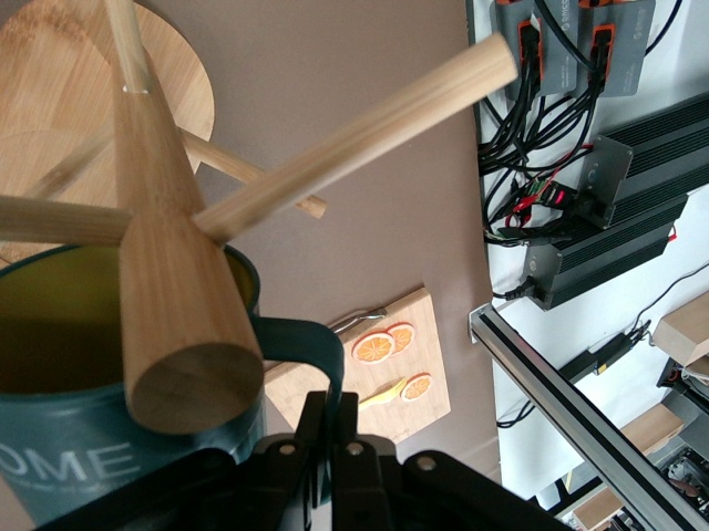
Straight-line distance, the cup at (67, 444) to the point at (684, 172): 72.2 centimetres.
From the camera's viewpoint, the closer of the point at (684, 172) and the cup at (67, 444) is the cup at (67, 444).
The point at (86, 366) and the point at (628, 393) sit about 150.9 centimetres from each other.
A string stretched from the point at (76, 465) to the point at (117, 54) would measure 15.5 centimetres.
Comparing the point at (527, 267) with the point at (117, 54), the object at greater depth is the point at (527, 267).
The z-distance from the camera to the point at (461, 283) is 58.7 centimetres.
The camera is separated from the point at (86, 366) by 15.9 centimetres.
